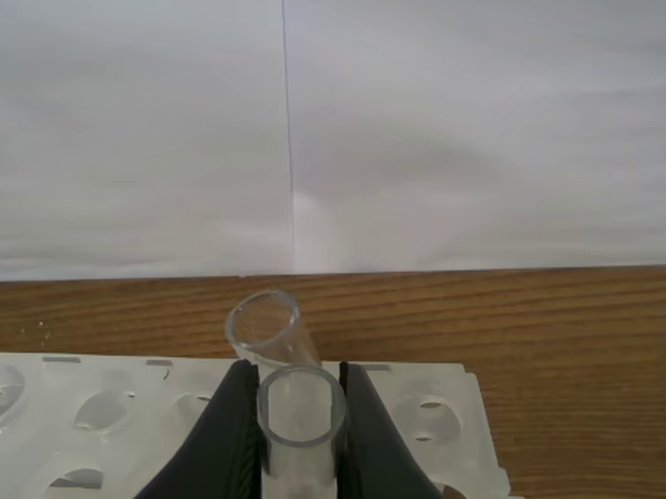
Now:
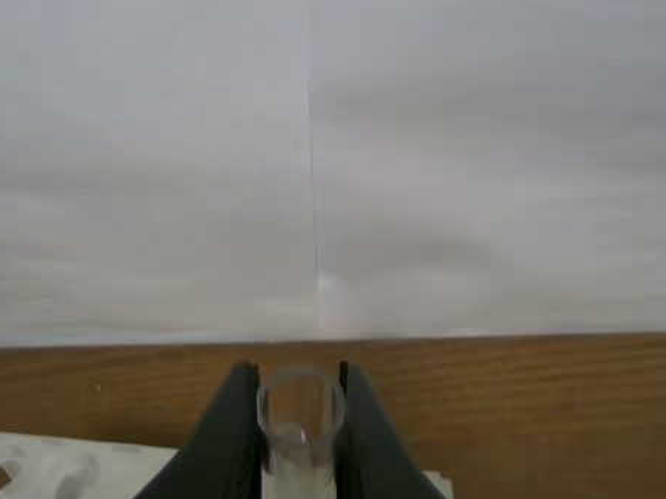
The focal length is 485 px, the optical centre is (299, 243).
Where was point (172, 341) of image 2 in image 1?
[128, 275]
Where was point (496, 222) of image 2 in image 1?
[501, 126]
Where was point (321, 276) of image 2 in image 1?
[297, 194]
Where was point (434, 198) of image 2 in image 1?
[430, 94]
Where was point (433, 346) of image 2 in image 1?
[424, 279]
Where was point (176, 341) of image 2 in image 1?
[133, 275]
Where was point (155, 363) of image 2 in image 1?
[108, 298]
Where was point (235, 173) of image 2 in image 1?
[194, 58]
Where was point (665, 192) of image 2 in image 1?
out of view
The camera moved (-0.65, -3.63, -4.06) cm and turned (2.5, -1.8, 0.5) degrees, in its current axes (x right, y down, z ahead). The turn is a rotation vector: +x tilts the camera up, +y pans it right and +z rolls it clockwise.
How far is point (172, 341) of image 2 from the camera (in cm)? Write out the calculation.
Match in image 1: (128, 275)
Lens distortion: small
Without the rotation = (128, 275) rotated by (-2.5, 1.8, -0.5) degrees = (145, 297)
Parallax in y = 297 - 341 = -44 px
Pixels from centre = 297 - 243 = 54 px
Depth = (focal length * move down - pixels from centre * move ahead) / parallax = (485 * (-3.63) - 54 * (-4.06)) / (-44) = (-1760.55 - (-219.24)) / (-44) = -1541.31 / (-44) = 35.0 cm
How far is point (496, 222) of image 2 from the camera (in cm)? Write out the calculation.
Match in image 1: (501, 126)
Lens distortion: small
Without the rotation = (501, 126) rotated by (-2.5, 1.8, -0.5) degrees = (516, 145)
Parallax in y = 145 - 222 = -77 px
Pixels from centre = 145 - 243 = -98 px
Depth = (focal length * move down - pixels from centre * move ahead) / parallax = (485 * (-3.63) - (-98) * (-4.06)) / (-77) = (-1760.55 - 397.88) / (-77) = -2158.43 / (-77) = 28.0 cm
